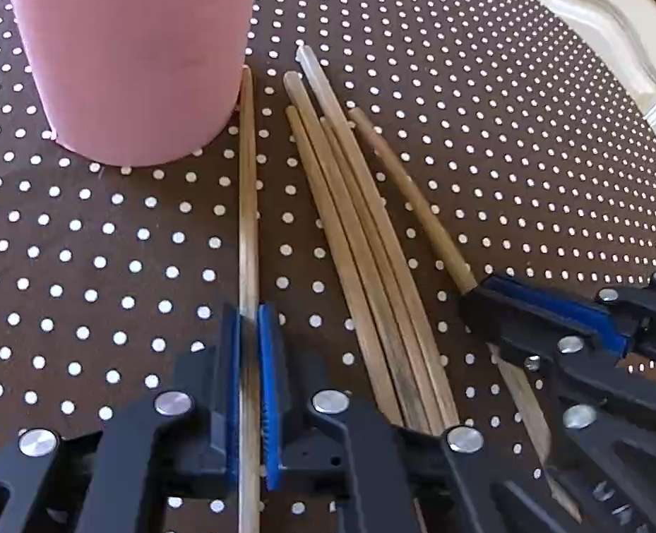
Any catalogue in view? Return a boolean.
False
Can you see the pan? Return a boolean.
False
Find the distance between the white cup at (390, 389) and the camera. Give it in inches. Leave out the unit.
No white cup visible.
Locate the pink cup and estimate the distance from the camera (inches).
(135, 18), 3.3 in
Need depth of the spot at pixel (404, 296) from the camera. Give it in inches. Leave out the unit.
5.8
